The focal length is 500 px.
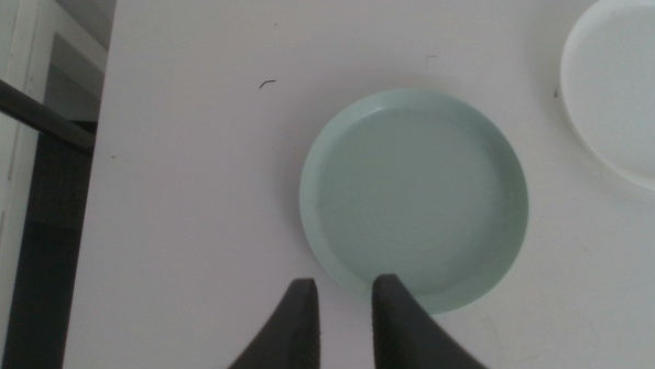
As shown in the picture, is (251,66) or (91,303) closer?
(91,303)

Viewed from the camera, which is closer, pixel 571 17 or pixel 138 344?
pixel 138 344

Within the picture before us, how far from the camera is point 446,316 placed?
0.401 meters

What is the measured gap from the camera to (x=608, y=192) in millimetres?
422

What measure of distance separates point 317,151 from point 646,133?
284 mm

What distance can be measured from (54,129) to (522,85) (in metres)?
0.390

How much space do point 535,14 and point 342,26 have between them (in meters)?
0.178

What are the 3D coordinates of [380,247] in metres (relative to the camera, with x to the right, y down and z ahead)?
(0.044, 0.052, 0.412)

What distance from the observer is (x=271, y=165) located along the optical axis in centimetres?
43.5

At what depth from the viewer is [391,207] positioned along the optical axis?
0.419 metres

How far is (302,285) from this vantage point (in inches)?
4.37

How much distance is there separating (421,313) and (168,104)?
402 millimetres

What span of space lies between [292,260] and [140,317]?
0.430ft

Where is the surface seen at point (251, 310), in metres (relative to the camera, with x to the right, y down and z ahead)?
(-0.062, 0.102, 0.408)

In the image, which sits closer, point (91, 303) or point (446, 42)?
point (91, 303)

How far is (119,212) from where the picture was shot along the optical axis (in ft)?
1.409

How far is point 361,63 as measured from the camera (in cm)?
45.4

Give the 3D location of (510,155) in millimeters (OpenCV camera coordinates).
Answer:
(151, -24, 412)

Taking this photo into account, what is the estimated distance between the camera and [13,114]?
0.339 metres

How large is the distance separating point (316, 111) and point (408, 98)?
0.269 feet

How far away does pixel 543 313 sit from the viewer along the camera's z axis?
40.0 cm
